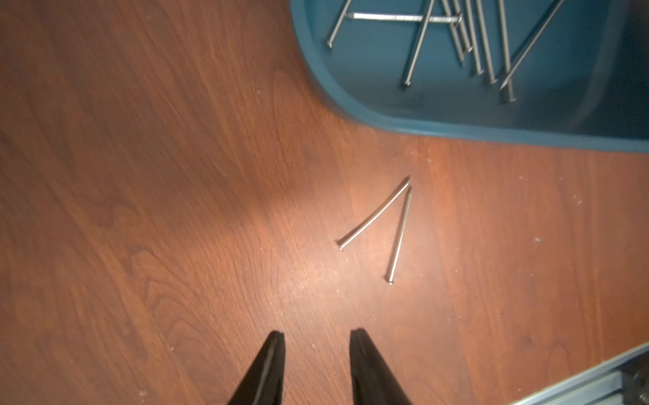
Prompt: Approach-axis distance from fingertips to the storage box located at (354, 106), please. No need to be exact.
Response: Around 4 centimetres forward.

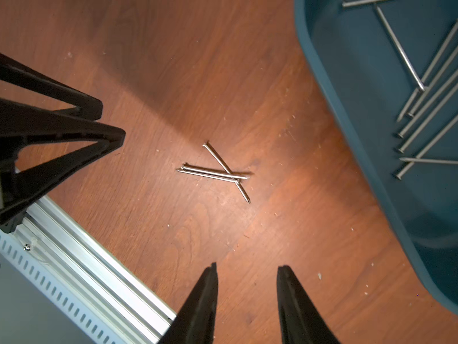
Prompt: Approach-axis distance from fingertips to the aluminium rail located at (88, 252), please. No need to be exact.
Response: Around 12 centimetres forward.

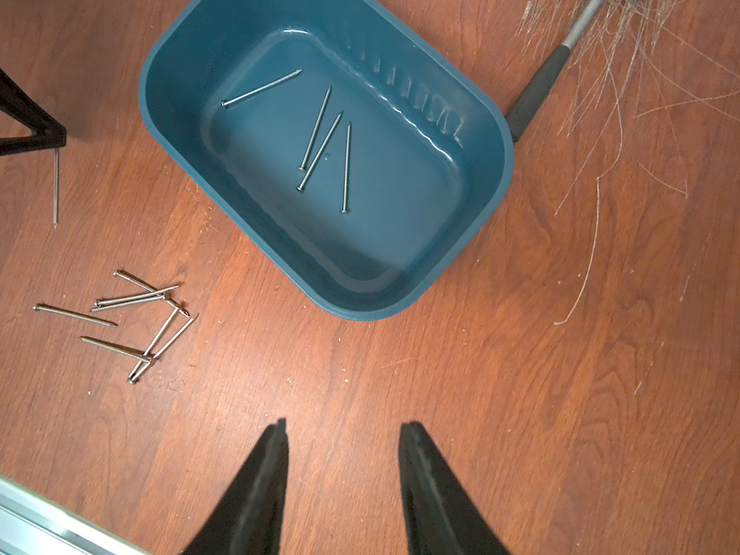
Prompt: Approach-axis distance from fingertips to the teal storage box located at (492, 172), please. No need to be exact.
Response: Around 15 centimetres forward.

